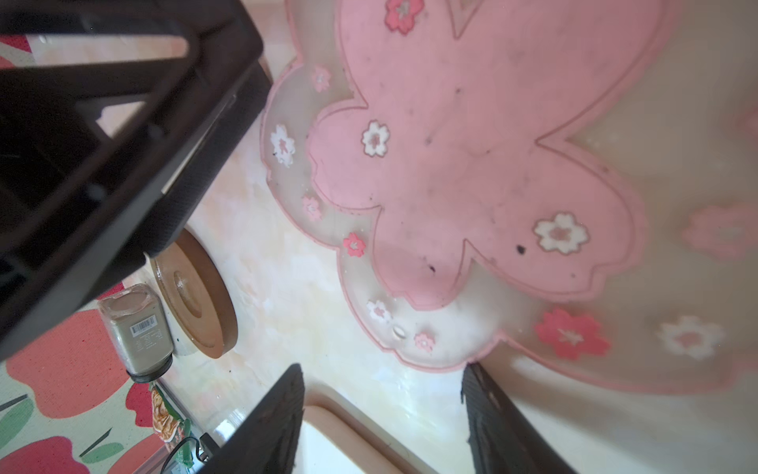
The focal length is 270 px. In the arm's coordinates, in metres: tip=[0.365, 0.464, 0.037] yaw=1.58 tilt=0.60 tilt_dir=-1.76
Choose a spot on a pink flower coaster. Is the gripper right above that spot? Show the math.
Pink flower coaster: at (472, 164)
Going straight down, the gripper lands at: (405, 342)
Gap right in the image ≈ 0.020 m
Gap up in the image ≈ 0.070 m
Image right, in the arm's axes = (cos(yaw), sin(yaw)) = (cos(1.58), sin(1.58)) = (-0.009, 1.000)
Image up, in the arm's axes = (-sin(yaw), cos(yaw)) = (-1.000, -0.009)
Move = gap right × image right + gap up × image up = 0.020 × (-0.009, 1.000) + 0.070 × (-1.000, -0.009) = (-0.070, 0.019) m
Target = tip + move = (0.365, 0.464) + (-0.070, 0.019) = (0.295, 0.483) m
Length of the move = √((-0.070)² + 0.019²) = 0.073 m
Lined up (within 0.02 m)? 0.073 ≥ 0.02, so no
